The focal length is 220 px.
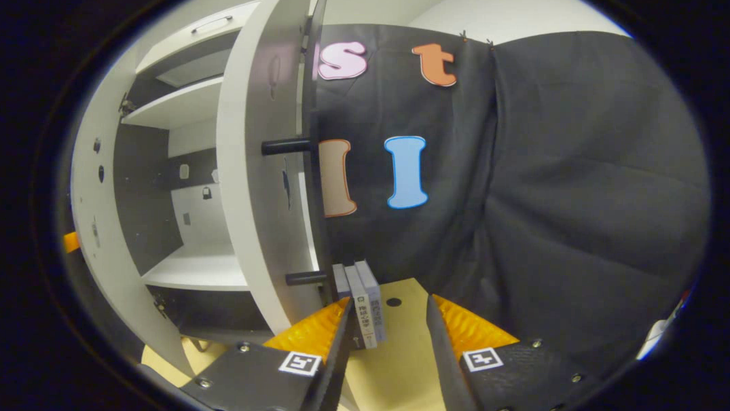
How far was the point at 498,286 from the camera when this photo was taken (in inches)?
17.99

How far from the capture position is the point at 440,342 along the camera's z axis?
0.084 metres

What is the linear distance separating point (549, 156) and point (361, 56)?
1.571 ft

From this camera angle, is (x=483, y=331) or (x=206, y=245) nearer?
(x=483, y=331)

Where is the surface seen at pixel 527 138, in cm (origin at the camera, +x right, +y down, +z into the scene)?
(34.9, -17.0, 35.7)

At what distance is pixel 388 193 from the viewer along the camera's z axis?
44.5 centimetres

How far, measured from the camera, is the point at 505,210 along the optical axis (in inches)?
16.65

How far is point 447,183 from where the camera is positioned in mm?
452

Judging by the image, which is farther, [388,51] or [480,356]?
[388,51]

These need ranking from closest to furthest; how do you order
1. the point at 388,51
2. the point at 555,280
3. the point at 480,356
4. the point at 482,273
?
the point at 480,356 → the point at 555,280 → the point at 388,51 → the point at 482,273

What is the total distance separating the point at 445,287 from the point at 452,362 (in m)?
0.545

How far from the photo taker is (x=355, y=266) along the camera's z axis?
1.103 feet

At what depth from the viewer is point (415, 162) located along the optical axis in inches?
17.35

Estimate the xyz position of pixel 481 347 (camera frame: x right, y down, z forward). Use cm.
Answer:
(5.0, 7.3, 6.7)

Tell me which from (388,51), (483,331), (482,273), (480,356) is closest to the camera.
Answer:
(480,356)

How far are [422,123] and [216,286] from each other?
1.639 ft

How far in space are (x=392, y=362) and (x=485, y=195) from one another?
45.0 centimetres

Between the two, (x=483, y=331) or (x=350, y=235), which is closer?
(x=483, y=331)

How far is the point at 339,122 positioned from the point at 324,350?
423 millimetres

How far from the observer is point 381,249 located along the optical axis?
46.6 centimetres

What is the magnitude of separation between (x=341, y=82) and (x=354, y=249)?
1.343ft

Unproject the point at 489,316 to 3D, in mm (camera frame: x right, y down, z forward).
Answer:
(349, 364, 474)

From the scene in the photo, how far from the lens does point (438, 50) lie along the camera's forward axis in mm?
400
